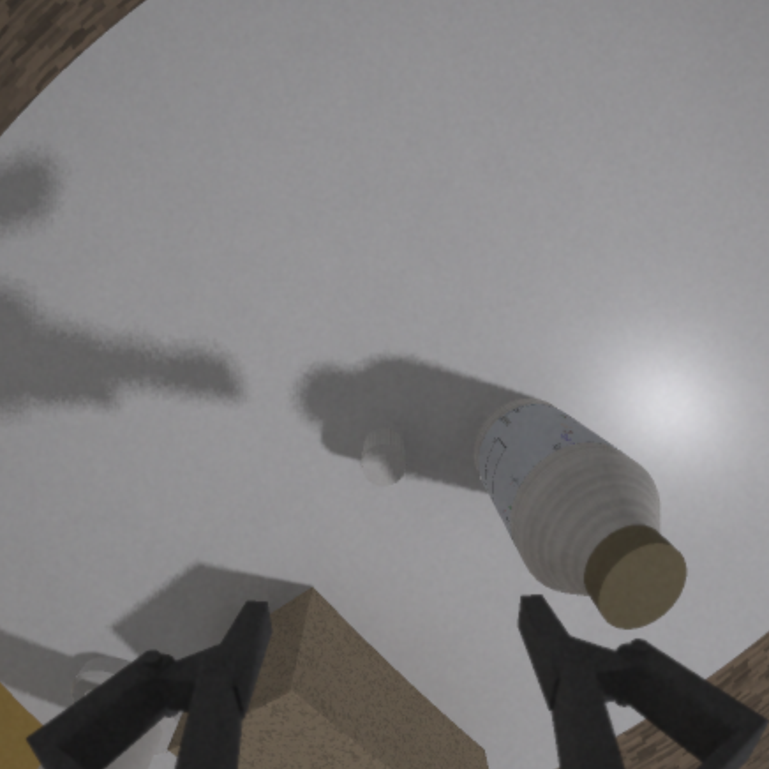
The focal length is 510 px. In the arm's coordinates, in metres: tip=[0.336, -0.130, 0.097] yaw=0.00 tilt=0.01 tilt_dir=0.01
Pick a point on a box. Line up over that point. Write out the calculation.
Box: pixel (350, 736)
Spot straight below the gripper: (388, 468)
Error right in the image ≈ -0.022 m
Error up in the image ≈ -0.116 m
Image right, in the arm's axes = (cos(yaw), sin(yaw)) = (cos(0.00), sin(0.00)) = (1.000, 0.000)
Image up, in the arm's axes = (-sin(yaw), cos(yaw)) = (0.000, 1.000)
Move = error right * image right + error up * image up = -0.022 * (1.000, 0.000) + (-0.116) * (0.000, 1.000) = (-0.022, -0.116) m
Goal = tip + move = (0.336, -0.130) + (-0.022, -0.116) = (0.314, -0.246) m
Distance to move = sqrt((-0.022)^2 + (-0.116)^2) = 0.118 m
Lined up to begin with (within 0.02 m)? 0.118 >= 0.02, so no
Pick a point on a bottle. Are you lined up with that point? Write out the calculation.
Bottle: pixel (579, 512)
Spot straight below the gripper: (388, 468)
Error right in the image ≈ 0.060 m
Error up in the image ≈ 0.011 m, after correcting for the viewing angle (in raw pixels, the point is below the landing spot)
Image right, in the arm's axes = (cos(yaw), sin(yaw)) = (cos(0.00), sin(0.00)) = (1.000, 0.000)
Image up, in the arm's axes = (-sin(yaw), cos(yaw)) = (0.000, 1.000)
Move = error right * image right + error up * image up = 0.060 * (1.000, 0.000) + 0.011 * (0.000, 1.000) = (0.060, 0.011) m
Goal = tip + move = (0.336, -0.130) + (0.060, 0.011) = (0.396, -0.119) m
Distance to move = sqrt(0.060^2 + 0.011^2) = 0.061 m
Lined up (within 0.02 m)? 0.061 >= 0.02, so no
